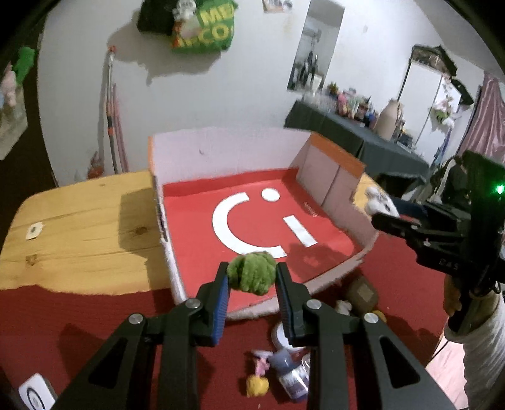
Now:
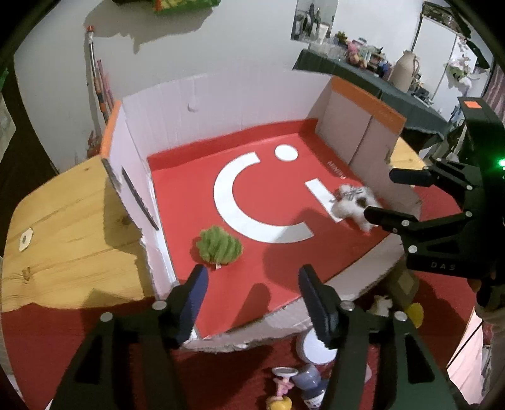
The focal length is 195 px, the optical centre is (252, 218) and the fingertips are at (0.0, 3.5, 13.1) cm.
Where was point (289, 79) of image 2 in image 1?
[277, 136]
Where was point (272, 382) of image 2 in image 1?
[251, 362]
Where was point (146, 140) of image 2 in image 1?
[165, 171]
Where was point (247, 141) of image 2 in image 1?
[241, 183]
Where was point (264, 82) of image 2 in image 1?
[258, 138]
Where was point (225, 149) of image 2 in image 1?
[223, 187]
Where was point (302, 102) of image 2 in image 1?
[286, 154]
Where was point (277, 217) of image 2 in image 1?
[260, 241]
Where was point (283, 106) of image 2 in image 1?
[270, 157]
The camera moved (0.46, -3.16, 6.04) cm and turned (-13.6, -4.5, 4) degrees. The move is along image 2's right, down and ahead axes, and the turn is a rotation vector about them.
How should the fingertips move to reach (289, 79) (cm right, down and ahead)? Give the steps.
Match in image 1: (277, 136)
Lens distortion: too large to triangulate
Depth ≈ 19.6 cm
Right of the camera ≈ 4.7 cm
Down from the camera ≈ -17.5 cm
Offset = (right, down, depth) − fingertips = (4.7, -17.5, 19.6) − (0.0, 3.5, 13.1) = (4.7, -21.0, 6.5) cm
If I closed now, would that point be between the fingertips? no
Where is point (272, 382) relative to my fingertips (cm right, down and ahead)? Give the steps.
Match in image 1: (251, 362)
Lens distortion: too large to triangulate
Depth ≈ 11.6 cm
Right of the camera ≈ 1.6 cm
Down from the camera ≈ 13.3 cm
Offset = (right, down, depth) − fingertips = (1.6, 13.3, 11.6) − (0.0, 3.5, 13.1) = (1.6, 9.8, -1.5) cm
If I closed now, would that point be between the fingertips? no
